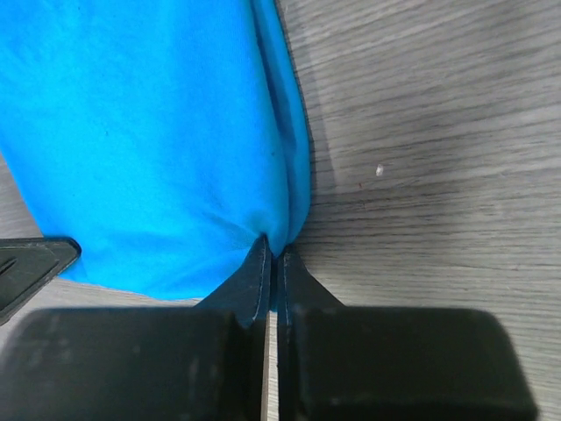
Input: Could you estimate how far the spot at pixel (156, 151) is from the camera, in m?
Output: 0.158
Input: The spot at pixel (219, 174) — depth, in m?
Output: 0.143
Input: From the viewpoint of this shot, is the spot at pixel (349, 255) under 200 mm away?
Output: Yes
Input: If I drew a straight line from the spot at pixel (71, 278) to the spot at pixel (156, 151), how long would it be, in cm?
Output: 15.3
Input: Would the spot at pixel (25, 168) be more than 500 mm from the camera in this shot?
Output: No
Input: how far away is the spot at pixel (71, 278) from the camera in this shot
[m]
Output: 0.248
